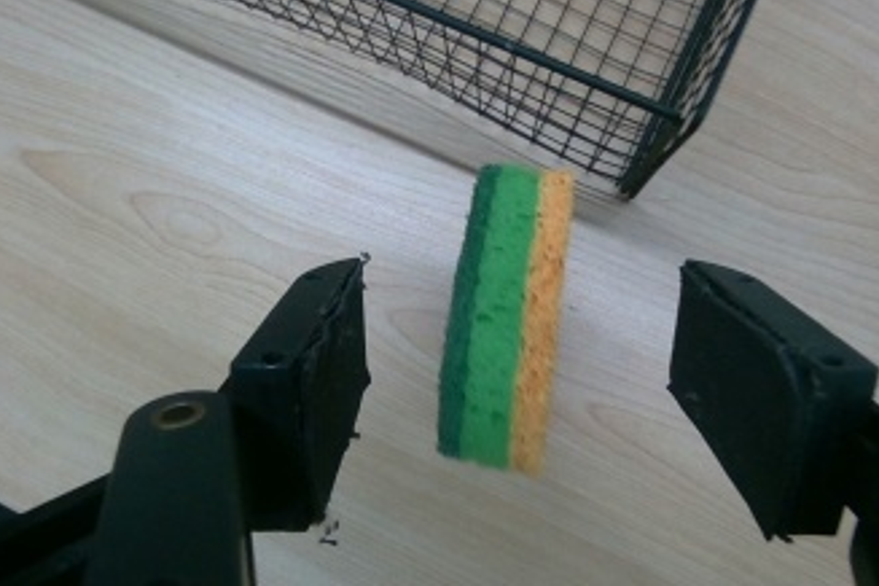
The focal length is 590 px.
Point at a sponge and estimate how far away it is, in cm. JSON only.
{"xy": [504, 315], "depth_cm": 14.2}
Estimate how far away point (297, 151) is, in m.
0.26
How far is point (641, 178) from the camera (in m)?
0.22
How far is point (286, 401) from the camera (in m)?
0.07
